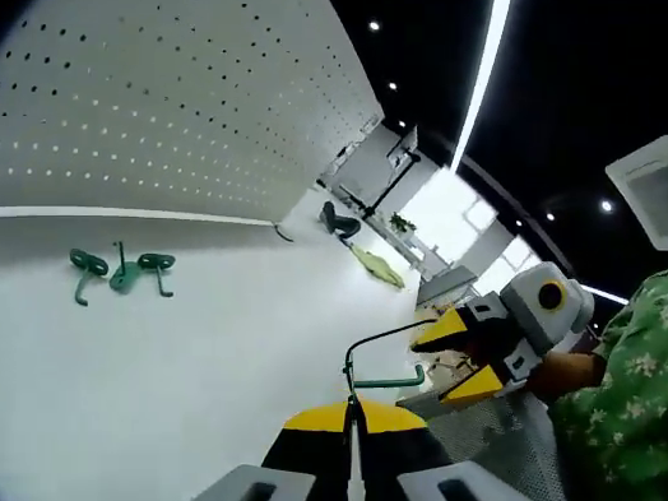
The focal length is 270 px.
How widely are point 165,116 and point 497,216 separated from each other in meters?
5.92

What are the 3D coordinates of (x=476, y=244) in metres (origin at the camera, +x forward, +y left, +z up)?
(4.985, -2.901, 0.179)

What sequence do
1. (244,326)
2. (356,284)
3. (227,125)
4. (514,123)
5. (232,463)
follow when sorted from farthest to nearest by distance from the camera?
(514,123) > (356,284) > (227,125) > (244,326) > (232,463)

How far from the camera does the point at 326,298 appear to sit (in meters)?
0.49

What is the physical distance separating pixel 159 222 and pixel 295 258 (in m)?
0.29

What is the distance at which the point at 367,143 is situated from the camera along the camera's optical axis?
530.4 centimetres

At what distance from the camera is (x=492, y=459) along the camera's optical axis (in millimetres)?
186

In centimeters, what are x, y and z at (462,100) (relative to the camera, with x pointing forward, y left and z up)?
(313.2, -178.6, 222.4)

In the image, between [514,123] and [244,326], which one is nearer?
[244,326]

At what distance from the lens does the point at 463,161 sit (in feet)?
14.62

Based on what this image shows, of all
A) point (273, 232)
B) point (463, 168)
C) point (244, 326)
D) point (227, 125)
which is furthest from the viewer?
point (463, 168)

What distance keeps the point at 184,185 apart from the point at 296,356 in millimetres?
274

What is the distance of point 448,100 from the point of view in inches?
133.72

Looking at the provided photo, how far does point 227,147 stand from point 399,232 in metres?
3.88

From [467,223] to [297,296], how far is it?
5476 millimetres

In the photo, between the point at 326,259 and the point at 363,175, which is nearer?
the point at 326,259

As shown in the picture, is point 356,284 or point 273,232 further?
point 356,284

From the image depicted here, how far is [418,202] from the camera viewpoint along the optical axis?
17.705ft

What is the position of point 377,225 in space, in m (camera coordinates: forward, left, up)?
(3.287, -0.539, 0.318)

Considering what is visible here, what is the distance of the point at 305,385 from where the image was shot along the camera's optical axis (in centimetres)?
26.7

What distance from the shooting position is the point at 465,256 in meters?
5.04

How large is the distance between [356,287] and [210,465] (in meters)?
0.56

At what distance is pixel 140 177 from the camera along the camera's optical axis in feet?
0.84
